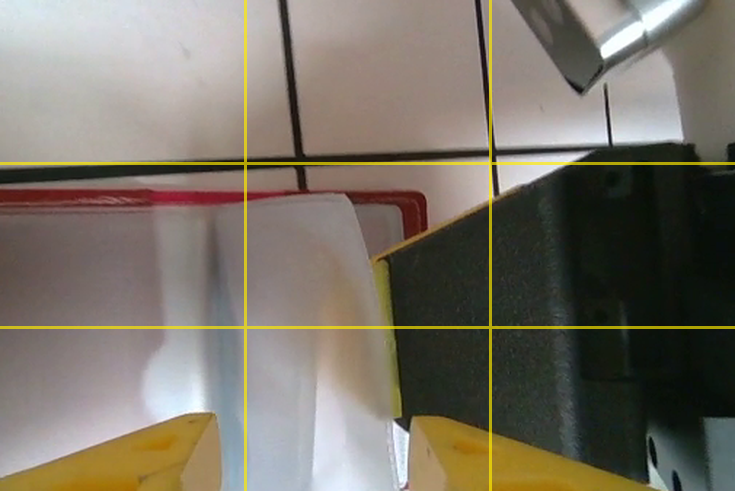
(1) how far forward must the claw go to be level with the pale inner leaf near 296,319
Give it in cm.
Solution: 2.3 cm more.
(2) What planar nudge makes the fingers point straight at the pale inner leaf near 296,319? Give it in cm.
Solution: Jog 0.3 cm left and 0.9 cm up.
